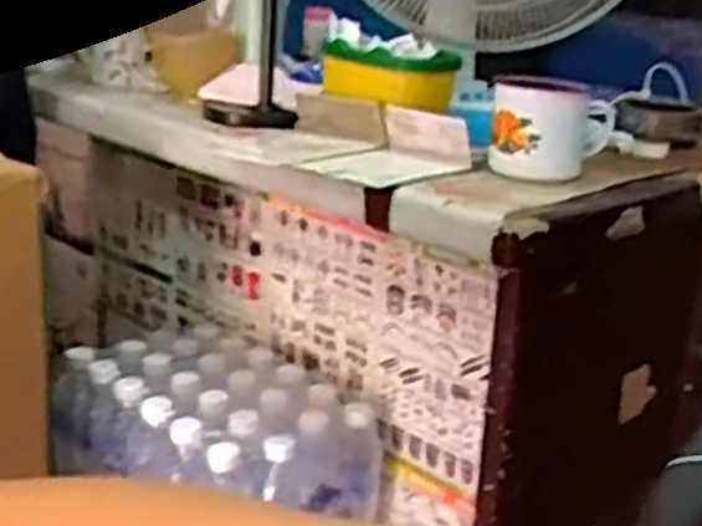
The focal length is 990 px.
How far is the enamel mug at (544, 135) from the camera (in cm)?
100.1
